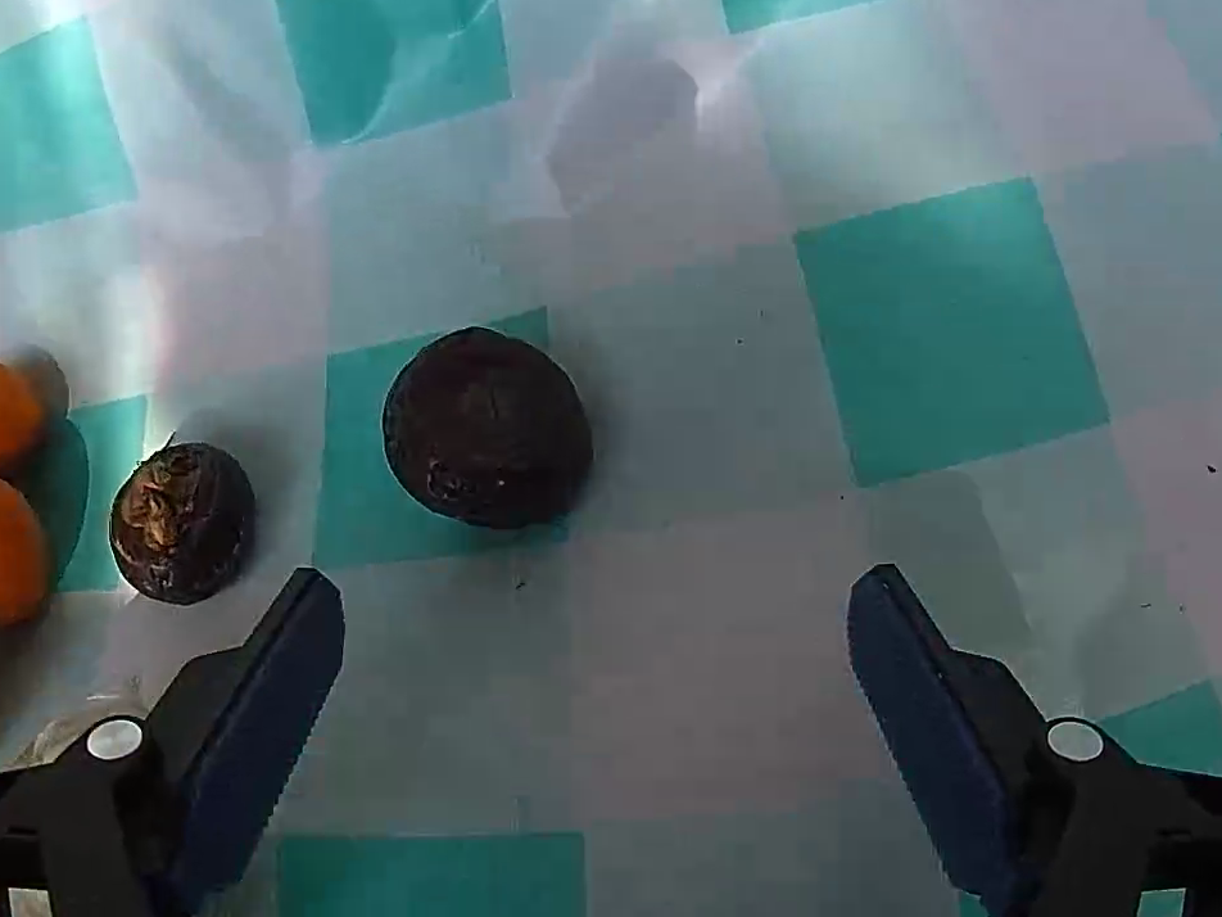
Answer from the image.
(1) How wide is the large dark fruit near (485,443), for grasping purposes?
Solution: 4.2 cm
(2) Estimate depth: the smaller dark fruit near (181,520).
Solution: 14.6 cm
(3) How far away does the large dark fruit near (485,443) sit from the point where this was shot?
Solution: 14.2 cm
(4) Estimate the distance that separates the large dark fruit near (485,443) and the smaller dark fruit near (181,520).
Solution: 6.8 cm
